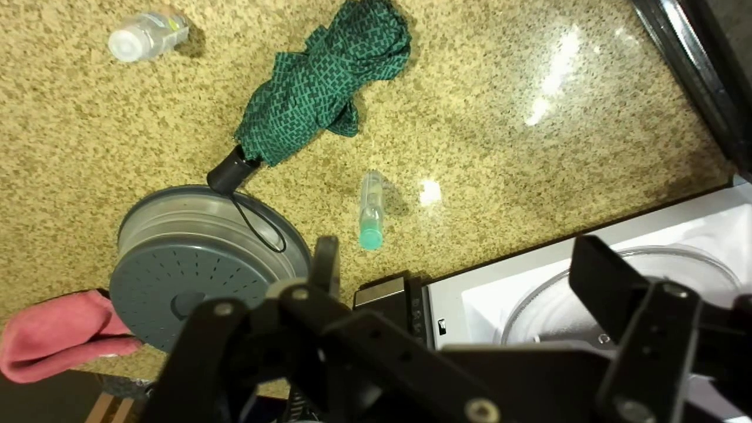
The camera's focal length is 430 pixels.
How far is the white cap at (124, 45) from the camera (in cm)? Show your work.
True span ≈ 3.0 cm
Opposite edges: (112, 52), (146, 35)
Span in pixels = √((146 − 112)² + (52 − 35)²) = 38 px
Distance = focal length × true span ÷ span in pixels = 430 × 3.0 ÷ 38 = 33.9 cm
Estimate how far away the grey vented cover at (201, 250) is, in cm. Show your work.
True span ≈ 22.1 cm
Opposite edges: (111, 300), (274, 210)
Span in pixels = √((274 − 111)² + (300 − 210)²) = 186 px
Distance = focal length × true span ÷ span in pixels = 430 × 22.1 ÷ 186 = 51.1 cm
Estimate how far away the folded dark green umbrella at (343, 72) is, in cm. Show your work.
True span ≈ 20.2 cm
Opposite edges: (242, 150), (408, 24)
Span in pixels = √((408 − 242)² + (150 − 24)²) = 208 px
Distance = focal length × true span ÷ span in pixels = 430 × 20.2 ÷ 208 = 41.8 cm
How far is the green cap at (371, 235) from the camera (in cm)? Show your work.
True span ≈ 3.1 cm
Opposite edges: (371, 219), (371, 249)
Span in pixels = 249 − 219 = 30 px
Distance = focal length × true span ÷ span in pixels = 430 × 3.1 ÷ 30 = 44.4 cm
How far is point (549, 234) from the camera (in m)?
0.564
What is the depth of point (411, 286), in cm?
56.9
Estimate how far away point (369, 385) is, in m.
0.088
